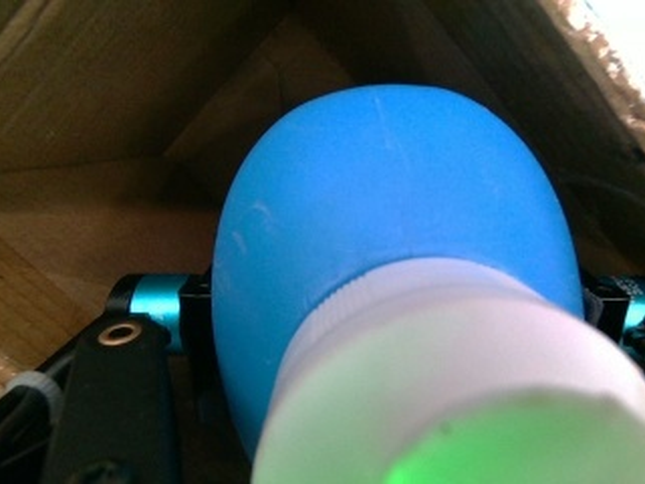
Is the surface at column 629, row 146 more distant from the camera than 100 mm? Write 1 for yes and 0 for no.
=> 0
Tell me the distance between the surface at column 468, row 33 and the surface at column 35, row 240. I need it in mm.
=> 103 mm
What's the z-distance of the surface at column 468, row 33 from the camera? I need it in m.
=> 0.088 m
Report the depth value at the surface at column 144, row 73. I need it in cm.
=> 13.0 cm
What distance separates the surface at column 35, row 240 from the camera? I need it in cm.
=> 10.0 cm
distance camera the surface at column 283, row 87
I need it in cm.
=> 21.1 cm
